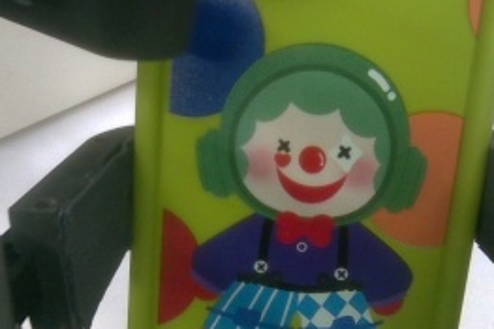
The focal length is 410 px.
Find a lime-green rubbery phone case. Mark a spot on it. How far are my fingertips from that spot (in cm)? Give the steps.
Where the fingertips would meet: at (296, 142), depth ≈ 11.2 cm
Lime-green rubbery phone case: at (316, 119), depth ≈ 7.8 cm
Ahead = object depth - fingertip depth = 7.8 - 11.2 = -3.4 cm
Right of the fingertips ≈ 0.1 cm
Down from the fingertips ≈ -0.6 cm
Straight-line distance = √(ahead² + right² + down²) = √((-3.4)² + 0.1² + (-0.6)²) = 3.5 cm
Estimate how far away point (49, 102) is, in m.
0.286
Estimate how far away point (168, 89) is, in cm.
7.8
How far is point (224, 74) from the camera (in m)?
0.077
